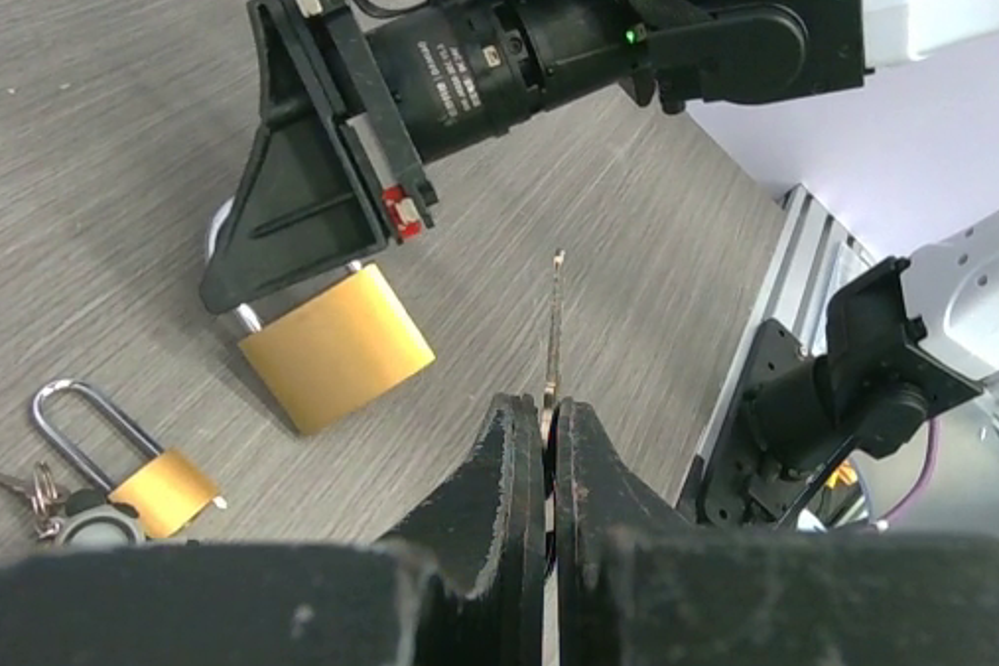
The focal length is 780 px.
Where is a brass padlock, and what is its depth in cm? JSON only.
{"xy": [166, 489], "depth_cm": 28.2}
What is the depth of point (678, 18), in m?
0.269
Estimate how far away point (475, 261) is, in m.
0.447
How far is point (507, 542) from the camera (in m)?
0.080
